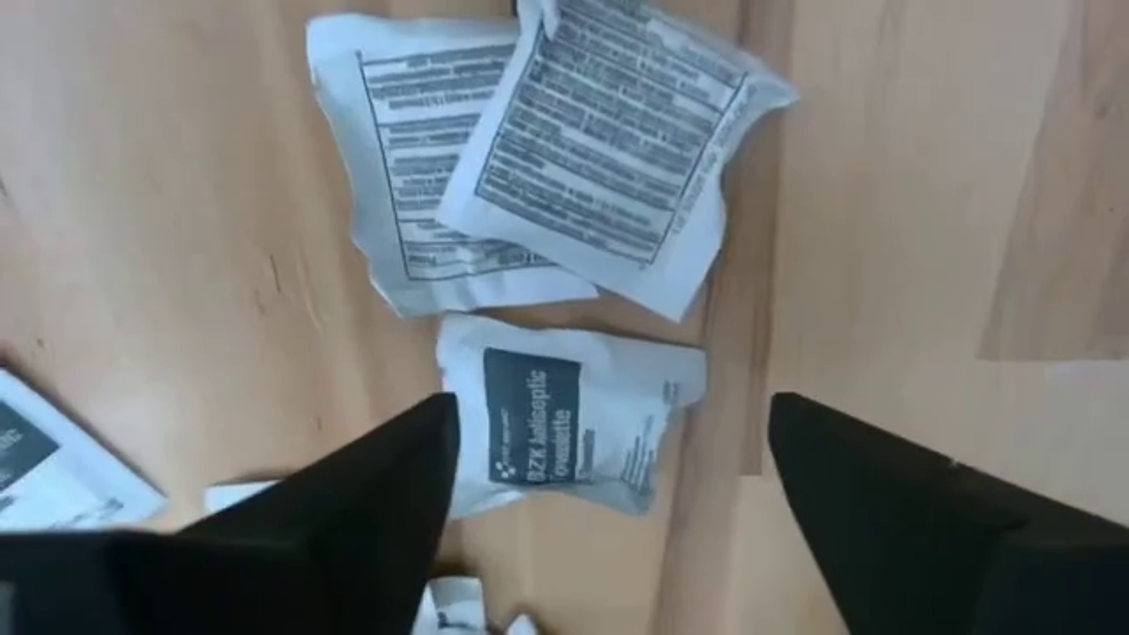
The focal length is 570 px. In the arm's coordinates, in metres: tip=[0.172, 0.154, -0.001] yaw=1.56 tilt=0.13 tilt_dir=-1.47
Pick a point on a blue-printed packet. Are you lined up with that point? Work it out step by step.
Blue-printed packet: at (570, 424)
Where the gripper would land: (624, 395)
Error right in the picture ~ -0.012 m
Error up in the picture ~ -0.008 m
Picture right, in the arm's axes = (cos(yaw), sin(yaw)) = (cos(1.56), sin(1.56)) = (0.011, 1.000)
Picture up, in the arm's axes = (-sin(yaw), cos(yaw)) = (-1.000, 0.011)
Move = error right * picture right + error up * picture up = -0.012 * (0.011, 1.000) + (-0.008) * (-1.000, 0.011) = (0.008, -0.012) m
Goal = tip + move = (0.172, 0.154) + (0.008, -0.012) = (0.180, 0.142) m
Distance to move = sqrt(0.008**2 + (-0.012)**2) = 0.014 m
Lined up (within 0.02 m)? 0.014 < 0.02, so yes
